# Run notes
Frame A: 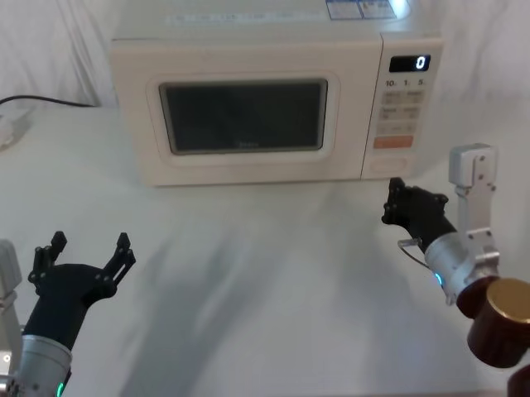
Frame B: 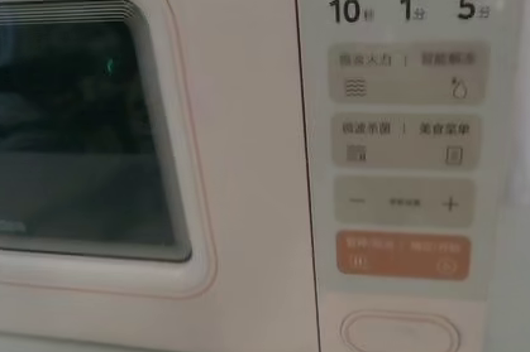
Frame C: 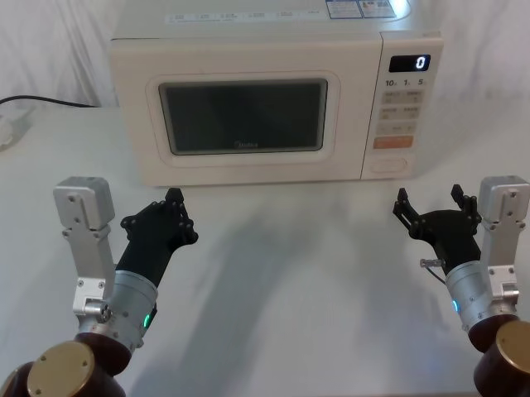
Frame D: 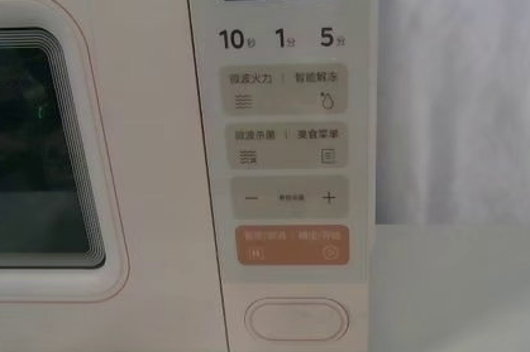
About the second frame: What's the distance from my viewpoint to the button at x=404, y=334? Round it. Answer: Its depth is about 24 cm.
